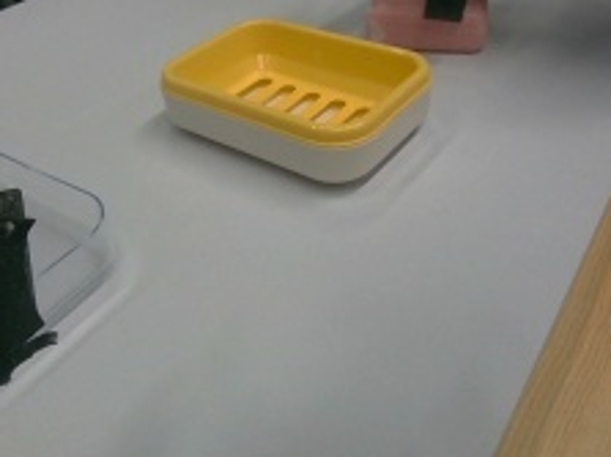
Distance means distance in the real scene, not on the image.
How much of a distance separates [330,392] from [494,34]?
30.4 centimetres

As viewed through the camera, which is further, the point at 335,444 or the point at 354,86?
the point at 354,86

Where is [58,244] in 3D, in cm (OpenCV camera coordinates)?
(-11.4, 0.8, 26.9)

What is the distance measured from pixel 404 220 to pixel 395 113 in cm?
5.2

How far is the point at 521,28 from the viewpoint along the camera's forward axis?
41.6cm

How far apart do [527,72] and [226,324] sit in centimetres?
25.2

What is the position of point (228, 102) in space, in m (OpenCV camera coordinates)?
(-0.038, -0.062, 0.290)

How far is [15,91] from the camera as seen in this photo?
0.39 meters

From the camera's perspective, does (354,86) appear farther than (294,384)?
Yes

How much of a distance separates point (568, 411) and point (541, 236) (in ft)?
0.28

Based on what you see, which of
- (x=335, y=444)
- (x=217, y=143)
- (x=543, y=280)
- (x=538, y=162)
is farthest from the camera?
(x=217, y=143)

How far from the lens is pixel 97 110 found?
1.184ft

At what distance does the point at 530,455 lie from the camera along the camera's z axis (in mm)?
189

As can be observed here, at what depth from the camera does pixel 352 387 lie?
0.21m

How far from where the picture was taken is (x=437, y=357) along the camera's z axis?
0.22 meters

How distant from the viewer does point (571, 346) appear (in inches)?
8.60

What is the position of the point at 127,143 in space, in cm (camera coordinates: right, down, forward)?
(-10.2, -4.8, 33.1)

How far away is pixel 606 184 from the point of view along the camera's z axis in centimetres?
28.4

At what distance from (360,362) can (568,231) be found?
114mm

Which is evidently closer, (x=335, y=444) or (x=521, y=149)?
(x=335, y=444)

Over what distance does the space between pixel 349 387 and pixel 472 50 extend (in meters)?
0.26

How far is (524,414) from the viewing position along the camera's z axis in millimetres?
200

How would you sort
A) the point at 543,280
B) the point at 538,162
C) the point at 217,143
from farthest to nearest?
the point at 217,143 > the point at 538,162 > the point at 543,280
